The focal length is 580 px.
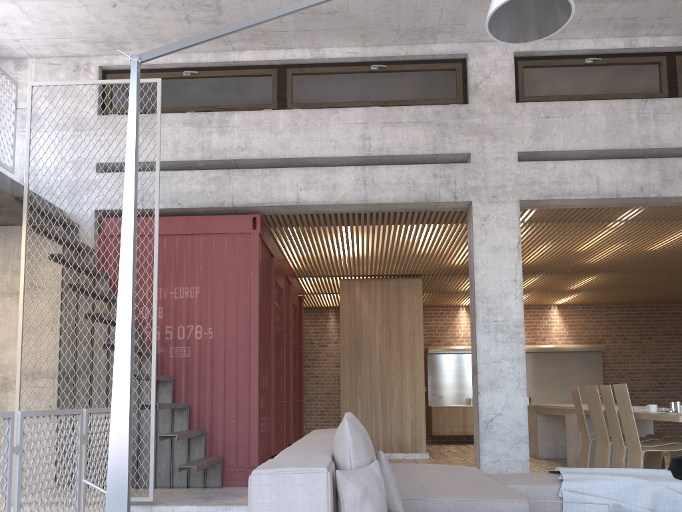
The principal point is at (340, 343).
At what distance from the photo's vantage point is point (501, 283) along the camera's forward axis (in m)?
6.45

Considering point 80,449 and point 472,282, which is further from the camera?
point 472,282

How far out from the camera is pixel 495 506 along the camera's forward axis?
3589 millimetres

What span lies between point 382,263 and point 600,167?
4658 millimetres

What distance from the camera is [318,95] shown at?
22.5ft

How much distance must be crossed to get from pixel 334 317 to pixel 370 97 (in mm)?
7974

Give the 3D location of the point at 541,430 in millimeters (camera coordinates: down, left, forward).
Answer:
(1463, -3409, 9915)

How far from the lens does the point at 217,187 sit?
6695 millimetres

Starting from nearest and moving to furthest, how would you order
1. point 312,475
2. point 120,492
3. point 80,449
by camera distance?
point 312,475 → point 120,492 → point 80,449

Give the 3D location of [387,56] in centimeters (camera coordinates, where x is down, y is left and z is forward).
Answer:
(-333, -54, 676)

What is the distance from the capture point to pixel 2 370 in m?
6.61

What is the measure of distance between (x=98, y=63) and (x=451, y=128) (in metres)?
4.21

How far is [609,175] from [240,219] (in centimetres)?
419

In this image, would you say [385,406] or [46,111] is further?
[385,406]

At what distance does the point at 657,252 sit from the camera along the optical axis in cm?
906

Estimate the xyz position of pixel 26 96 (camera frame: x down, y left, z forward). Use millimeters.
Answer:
(-2921, 3706, 6892)

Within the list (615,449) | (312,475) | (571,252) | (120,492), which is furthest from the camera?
(571,252)

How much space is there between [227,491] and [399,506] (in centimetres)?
355

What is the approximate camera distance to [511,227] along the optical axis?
21.3 feet

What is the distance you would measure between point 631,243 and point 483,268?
10.9ft

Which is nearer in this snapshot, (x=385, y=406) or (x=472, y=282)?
(x=472, y=282)

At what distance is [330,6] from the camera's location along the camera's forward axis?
6.07 meters

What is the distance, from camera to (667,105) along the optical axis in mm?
6558
